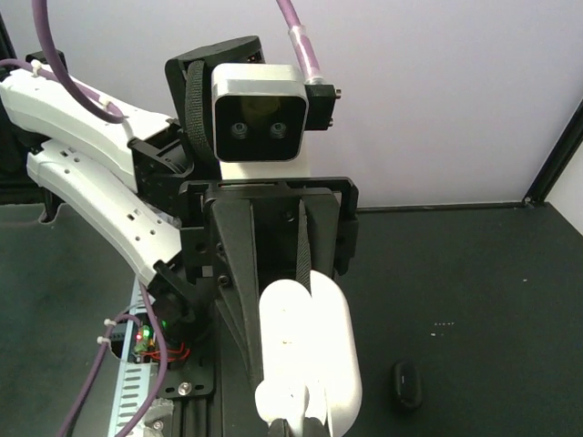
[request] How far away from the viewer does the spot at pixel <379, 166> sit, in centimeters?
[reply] 80.7 centimeters
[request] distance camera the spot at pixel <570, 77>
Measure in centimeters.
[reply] 73.3 centimeters
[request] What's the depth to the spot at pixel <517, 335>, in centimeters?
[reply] 59.2 centimeters
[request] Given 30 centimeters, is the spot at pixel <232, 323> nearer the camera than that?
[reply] Yes
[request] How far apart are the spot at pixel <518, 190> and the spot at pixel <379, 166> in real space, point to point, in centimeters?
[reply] 36.6 centimeters
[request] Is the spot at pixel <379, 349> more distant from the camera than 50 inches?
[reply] No
